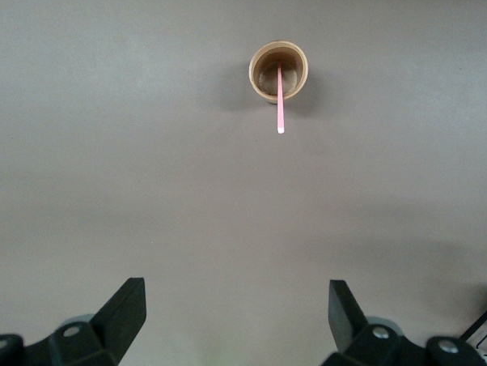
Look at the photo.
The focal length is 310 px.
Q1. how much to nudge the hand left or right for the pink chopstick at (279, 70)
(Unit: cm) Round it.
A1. Roughly 4 cm right.

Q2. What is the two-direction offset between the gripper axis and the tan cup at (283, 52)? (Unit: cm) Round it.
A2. You'd move 5 cm right and 20 cm up.

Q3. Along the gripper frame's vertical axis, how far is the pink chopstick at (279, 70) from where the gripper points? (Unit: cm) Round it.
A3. The gripper should go 18 cm up.

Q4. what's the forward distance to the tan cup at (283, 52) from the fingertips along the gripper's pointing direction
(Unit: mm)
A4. 326 mm along the approach axis.

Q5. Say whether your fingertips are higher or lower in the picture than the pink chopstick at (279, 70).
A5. The fingertips are lower in the picture.

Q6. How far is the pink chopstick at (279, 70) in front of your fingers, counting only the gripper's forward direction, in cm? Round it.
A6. 36 cm ahead.

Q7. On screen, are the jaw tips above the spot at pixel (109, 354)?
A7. Yes.

